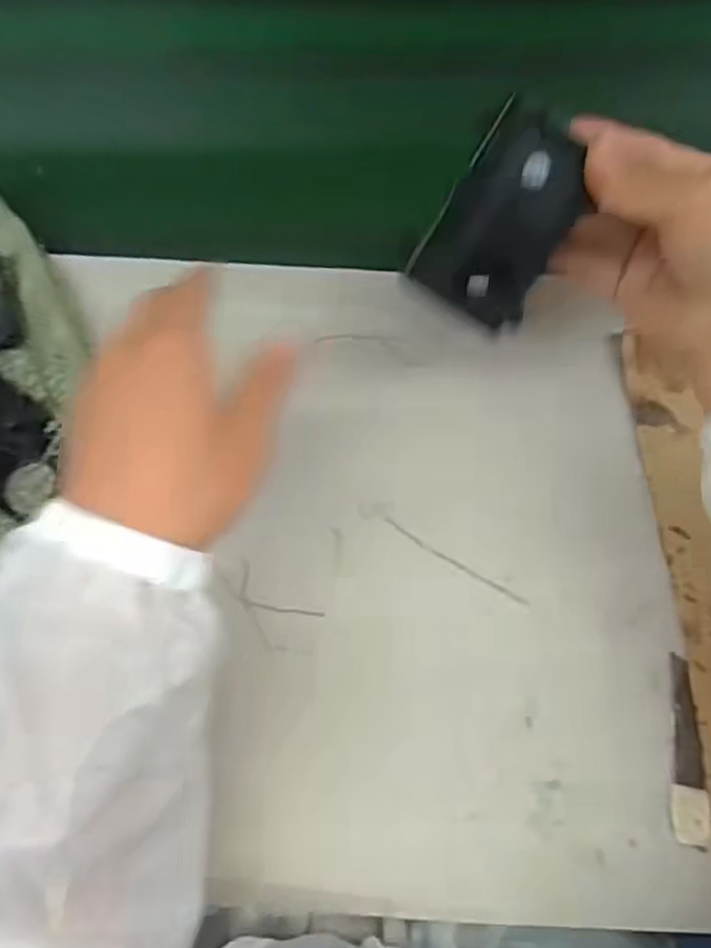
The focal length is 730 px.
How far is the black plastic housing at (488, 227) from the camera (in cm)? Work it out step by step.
Endpoints: (566, 131), (451, 307)
Actual size ≈ 10.6 cm
Size in the image = sqrt((566 - 451)^2 + (307 - 131)^2) = 210 px
Depth = focal length * actual size / size in the image = 730 * 10.6 / 210 = 36.8 cm
